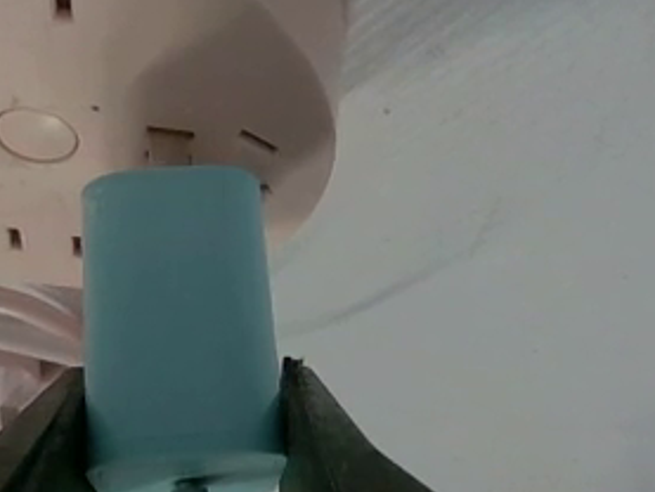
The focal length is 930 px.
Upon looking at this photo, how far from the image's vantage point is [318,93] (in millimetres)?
140

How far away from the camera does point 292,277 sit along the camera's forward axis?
24.2cm

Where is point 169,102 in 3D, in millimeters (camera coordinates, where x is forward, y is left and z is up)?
(141, 24, 22)

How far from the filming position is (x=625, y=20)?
0.17 meters

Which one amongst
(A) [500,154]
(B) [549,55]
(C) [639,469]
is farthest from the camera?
(C) [639,469]

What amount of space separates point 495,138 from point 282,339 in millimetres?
105

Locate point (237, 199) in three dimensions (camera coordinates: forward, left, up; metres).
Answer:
(0.136, 0.013, 0.007)

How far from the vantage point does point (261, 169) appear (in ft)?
0.51

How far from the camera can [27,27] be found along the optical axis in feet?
0.42

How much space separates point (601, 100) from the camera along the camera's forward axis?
183 mm

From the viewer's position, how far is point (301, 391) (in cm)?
12.8

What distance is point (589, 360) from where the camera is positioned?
0.28m

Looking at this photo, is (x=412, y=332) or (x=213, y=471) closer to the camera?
(x=213, y=471)

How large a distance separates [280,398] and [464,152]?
0.288 feet

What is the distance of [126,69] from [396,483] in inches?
2.89

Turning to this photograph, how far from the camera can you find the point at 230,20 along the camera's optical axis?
127 millimetres

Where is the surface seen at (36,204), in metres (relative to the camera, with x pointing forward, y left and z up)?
(0.165, 0.053, 0.008)

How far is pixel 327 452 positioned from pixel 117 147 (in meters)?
0.07

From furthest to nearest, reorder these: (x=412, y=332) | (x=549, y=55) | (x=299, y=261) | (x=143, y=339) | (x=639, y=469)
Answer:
(x=639, y=469)
(x=412, y=332)
(x=299, y=261)
(x=549, y=55)
(x=143, y=339)

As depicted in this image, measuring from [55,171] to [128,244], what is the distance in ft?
0.12

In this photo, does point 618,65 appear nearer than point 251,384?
No

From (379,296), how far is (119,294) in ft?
0.43

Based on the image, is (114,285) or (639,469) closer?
(114,285)
